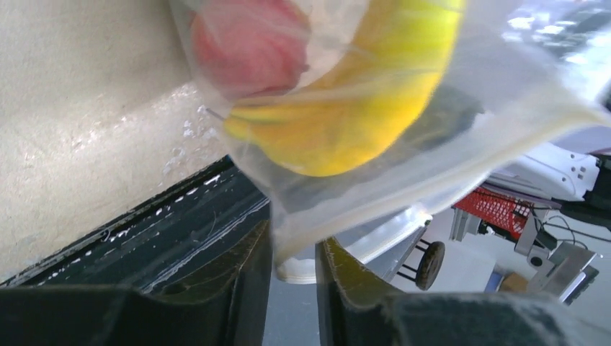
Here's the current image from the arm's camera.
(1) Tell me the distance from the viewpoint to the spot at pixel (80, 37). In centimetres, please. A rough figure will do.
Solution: 20 centimetres from the camera.
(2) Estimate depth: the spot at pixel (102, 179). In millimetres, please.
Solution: 234 millimetres or so.
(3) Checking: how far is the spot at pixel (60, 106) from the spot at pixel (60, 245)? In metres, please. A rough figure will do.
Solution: Around 0.10 metres, point to point.
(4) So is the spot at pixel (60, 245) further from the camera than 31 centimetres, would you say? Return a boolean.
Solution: false
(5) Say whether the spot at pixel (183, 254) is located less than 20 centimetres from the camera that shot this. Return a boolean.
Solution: false
